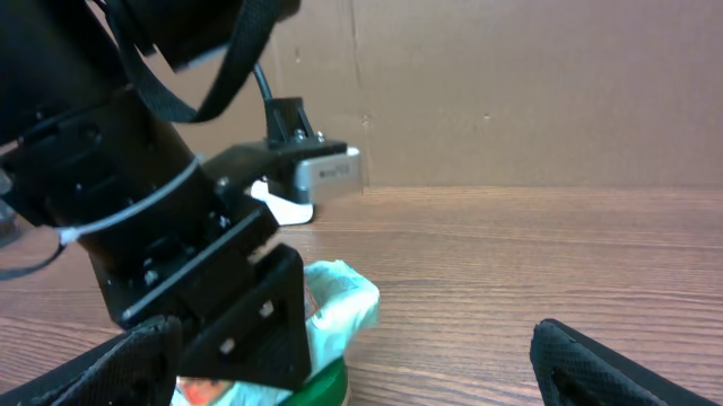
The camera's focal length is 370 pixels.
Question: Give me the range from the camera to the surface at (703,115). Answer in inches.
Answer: It's roughly 19.1 in from the lens.

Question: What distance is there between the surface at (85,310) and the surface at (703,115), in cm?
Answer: approx 81.3 cm

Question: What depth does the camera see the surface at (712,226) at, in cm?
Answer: I'd say 43.5 cm.

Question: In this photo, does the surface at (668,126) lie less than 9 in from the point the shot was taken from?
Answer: no

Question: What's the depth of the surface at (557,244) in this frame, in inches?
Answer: Close to 17.1 in.

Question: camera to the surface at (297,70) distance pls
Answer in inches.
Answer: Around 23.7 in.

